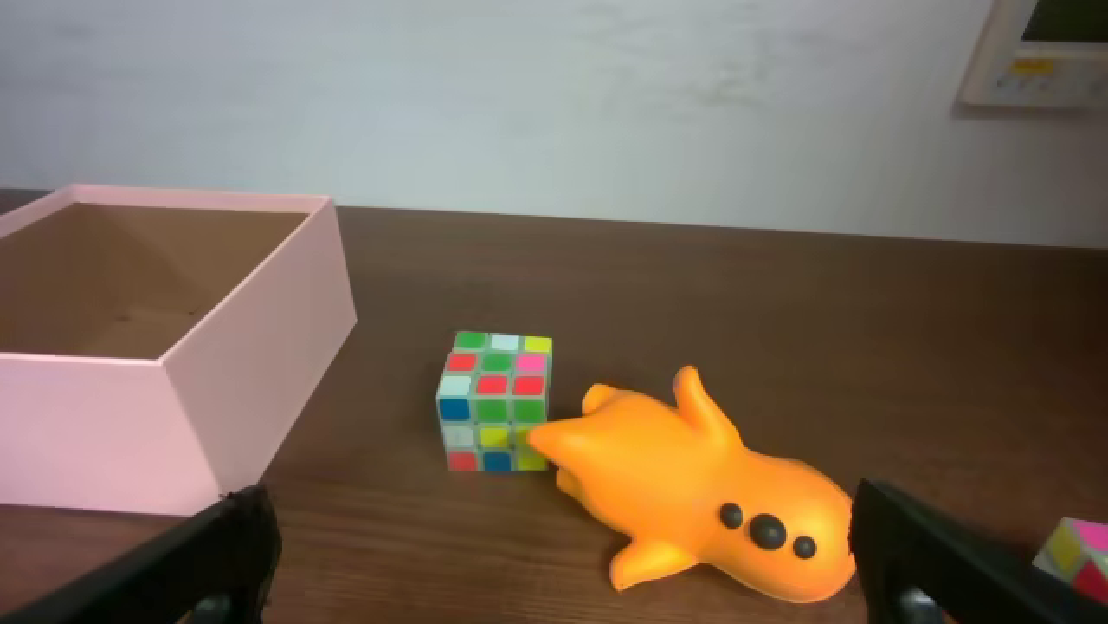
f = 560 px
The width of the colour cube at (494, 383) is 6 centimetres.
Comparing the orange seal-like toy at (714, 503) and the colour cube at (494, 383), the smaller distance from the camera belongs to the orange seal-like toy.
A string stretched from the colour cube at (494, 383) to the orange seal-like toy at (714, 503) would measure 12 centimetres.
